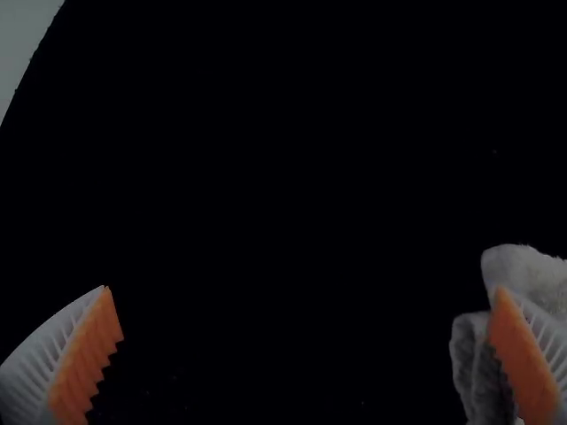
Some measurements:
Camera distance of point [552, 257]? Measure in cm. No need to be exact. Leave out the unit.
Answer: 23
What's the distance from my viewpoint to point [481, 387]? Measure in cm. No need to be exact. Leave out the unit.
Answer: 15
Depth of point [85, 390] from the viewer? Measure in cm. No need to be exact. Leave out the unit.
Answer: 10
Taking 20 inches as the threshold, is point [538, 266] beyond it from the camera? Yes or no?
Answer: No.
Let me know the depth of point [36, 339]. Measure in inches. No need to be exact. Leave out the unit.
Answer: 4
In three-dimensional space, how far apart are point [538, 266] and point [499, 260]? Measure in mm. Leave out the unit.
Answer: 24
